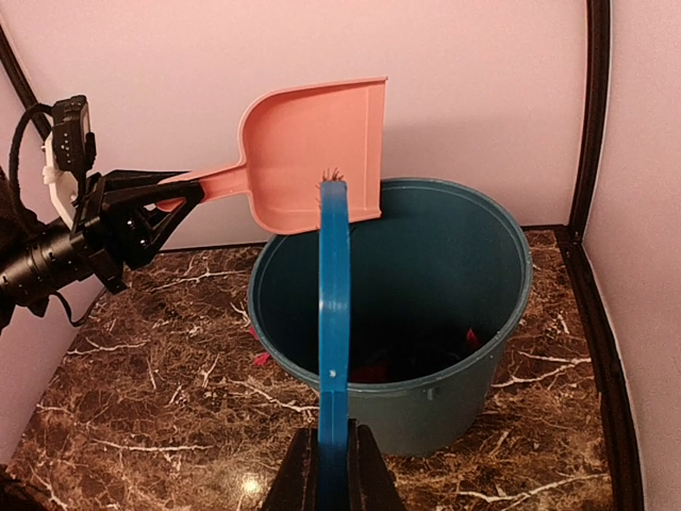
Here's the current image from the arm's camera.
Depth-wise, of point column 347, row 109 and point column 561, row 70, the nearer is point column 347, row 109.
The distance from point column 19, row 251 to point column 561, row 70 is seventy-four centimetres.
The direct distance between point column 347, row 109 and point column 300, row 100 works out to four centimetres.
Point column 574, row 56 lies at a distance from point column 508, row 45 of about twelve centimetres.
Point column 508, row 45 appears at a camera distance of forty-six centimetres.
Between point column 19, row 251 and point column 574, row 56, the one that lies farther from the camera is point column 574, row 56.
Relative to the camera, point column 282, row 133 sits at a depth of twenty-nine centimetres.
